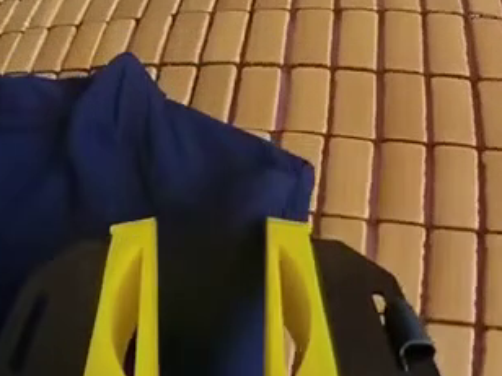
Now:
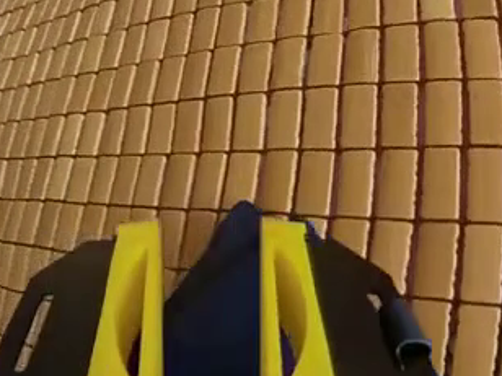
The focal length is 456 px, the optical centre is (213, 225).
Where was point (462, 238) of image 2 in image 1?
out of view
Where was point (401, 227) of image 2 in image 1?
out of view
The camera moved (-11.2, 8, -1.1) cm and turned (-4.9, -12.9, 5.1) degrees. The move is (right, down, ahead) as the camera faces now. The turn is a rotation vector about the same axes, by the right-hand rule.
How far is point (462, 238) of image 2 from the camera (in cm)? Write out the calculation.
Same point in image 1: out of view, so can't triangulate
Depth ~ 19.6 cm
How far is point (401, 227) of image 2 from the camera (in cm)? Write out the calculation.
Same point in image 1: out of view, so can't triangulate
Depth ~ 21.3 cm
